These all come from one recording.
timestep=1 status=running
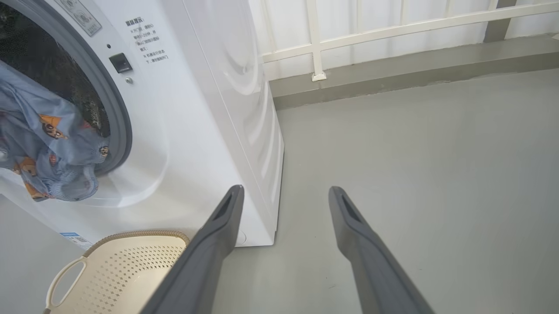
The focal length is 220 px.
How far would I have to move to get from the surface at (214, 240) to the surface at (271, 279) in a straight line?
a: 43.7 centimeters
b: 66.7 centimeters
a

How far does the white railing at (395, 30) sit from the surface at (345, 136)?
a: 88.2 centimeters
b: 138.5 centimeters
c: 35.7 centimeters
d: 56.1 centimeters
d

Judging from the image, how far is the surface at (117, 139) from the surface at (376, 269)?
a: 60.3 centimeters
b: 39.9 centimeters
b

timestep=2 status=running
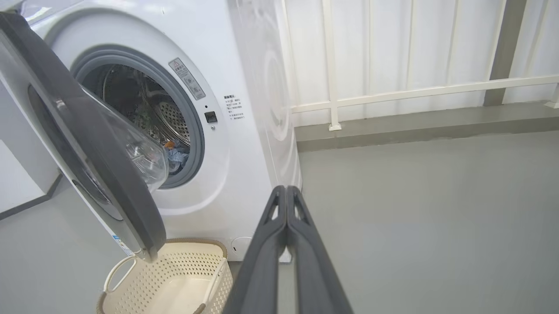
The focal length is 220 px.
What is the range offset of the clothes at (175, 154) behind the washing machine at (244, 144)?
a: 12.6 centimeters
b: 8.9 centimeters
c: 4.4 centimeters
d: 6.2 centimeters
a

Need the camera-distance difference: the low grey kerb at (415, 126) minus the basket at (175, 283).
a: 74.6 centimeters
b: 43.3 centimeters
b

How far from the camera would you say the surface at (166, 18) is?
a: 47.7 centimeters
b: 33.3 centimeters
b

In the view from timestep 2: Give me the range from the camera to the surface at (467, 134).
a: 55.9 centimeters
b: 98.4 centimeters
b

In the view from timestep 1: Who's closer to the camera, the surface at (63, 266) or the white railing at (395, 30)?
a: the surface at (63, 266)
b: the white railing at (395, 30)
a

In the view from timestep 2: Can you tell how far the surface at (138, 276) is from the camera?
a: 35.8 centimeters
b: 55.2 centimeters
b

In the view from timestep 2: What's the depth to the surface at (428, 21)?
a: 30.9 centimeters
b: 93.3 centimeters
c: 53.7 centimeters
b

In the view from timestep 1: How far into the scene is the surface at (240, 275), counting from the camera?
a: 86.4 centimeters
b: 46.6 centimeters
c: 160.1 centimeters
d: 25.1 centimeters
b

